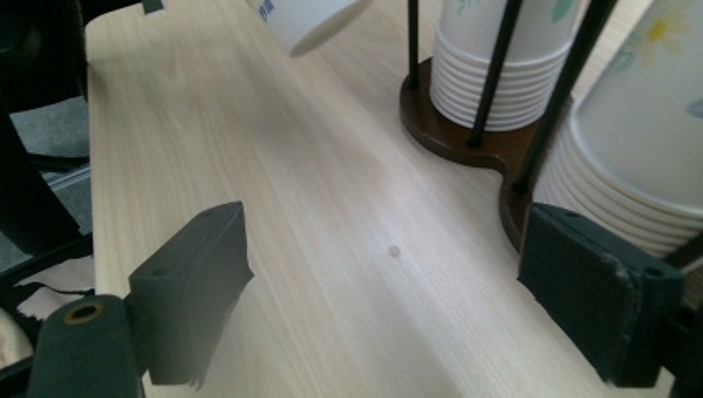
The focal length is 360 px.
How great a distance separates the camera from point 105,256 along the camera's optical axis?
0.20 metres

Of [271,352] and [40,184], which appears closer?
[271,352]

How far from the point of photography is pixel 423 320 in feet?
0.54

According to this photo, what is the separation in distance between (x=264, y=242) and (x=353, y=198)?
56 mm

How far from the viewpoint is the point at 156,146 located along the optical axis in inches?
10.06

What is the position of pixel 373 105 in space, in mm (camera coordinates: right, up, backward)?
(16, 66, -255)

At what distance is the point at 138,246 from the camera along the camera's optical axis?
206 mm

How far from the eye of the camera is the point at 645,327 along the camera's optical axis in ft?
0.21

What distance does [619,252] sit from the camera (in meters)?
0.07

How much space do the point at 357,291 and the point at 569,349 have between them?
9.5 centimetres

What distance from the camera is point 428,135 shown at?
0.22 m

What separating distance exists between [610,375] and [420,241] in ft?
0.40

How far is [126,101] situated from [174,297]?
0.950ft

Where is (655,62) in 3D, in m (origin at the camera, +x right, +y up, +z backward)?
(0.088, 0.039, -0.103)

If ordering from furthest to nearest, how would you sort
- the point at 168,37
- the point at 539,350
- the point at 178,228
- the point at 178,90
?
the point at 168,37
the point at 178,90
the point at 178,228
the point at 539,350

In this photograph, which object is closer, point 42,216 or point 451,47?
point 451,47

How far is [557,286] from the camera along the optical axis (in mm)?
82

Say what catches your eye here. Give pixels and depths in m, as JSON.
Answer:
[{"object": "held cup", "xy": [310, 20], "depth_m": 0.170}]
